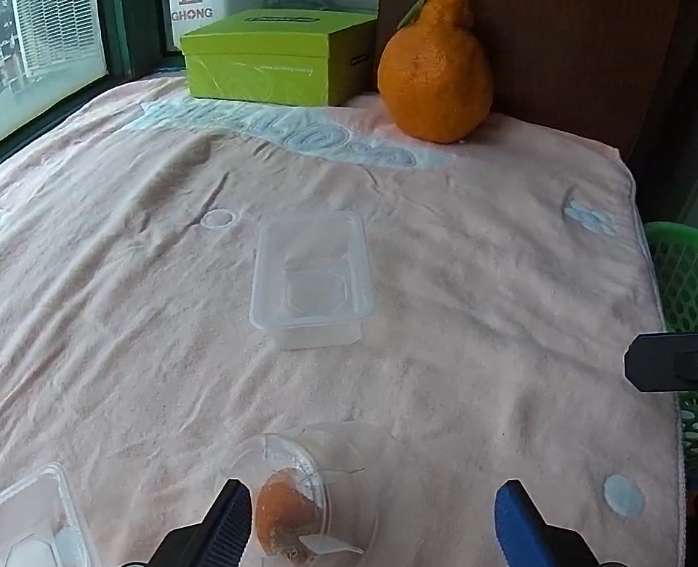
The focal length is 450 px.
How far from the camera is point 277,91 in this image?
0.468 meters

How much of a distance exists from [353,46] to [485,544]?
1.553 feet

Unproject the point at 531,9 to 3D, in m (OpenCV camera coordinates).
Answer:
(0.174, -0.290, 0.367)

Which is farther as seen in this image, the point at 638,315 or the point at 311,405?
the point at 638,315

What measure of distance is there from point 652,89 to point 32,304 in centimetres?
58.1

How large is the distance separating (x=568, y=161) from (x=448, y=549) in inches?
14.66

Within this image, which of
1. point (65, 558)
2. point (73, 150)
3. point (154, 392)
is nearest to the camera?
point (65, 558)

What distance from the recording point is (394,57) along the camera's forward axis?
1.212 ft

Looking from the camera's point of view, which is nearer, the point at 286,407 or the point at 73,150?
the point at 286,407

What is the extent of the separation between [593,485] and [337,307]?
159 millimetres

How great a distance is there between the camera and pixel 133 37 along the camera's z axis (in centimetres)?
61.7

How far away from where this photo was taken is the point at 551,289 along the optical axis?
258 mm

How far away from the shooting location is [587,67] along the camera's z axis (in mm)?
381

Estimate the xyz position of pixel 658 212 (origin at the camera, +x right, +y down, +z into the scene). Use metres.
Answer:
(0.579, -0.166, 0.702)

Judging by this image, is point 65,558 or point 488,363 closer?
point 65,558

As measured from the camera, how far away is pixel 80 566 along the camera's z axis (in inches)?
5.41

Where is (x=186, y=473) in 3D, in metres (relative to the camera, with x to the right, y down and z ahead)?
(-0.073, 0.080, 0.174)

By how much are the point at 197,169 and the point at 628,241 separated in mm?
361

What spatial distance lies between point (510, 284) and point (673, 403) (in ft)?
0.401

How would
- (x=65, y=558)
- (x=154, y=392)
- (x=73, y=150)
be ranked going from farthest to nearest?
(x=73, y=150) → (x=154, y=392) → (x=65, y=558)

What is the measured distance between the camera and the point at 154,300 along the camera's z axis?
0.253 meters

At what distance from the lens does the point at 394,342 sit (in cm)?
22.8

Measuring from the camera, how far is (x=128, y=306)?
24.9 cm
